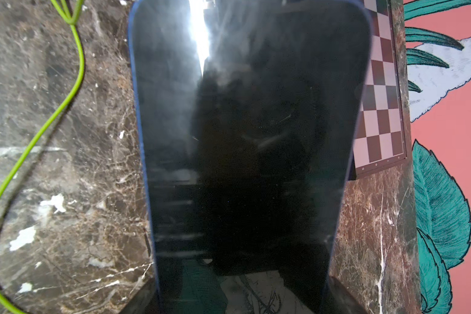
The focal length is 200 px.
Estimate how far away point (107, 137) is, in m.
0.148
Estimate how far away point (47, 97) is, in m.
0.132
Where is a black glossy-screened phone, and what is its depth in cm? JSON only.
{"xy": [251, 62], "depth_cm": 6.0}
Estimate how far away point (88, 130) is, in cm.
14.2
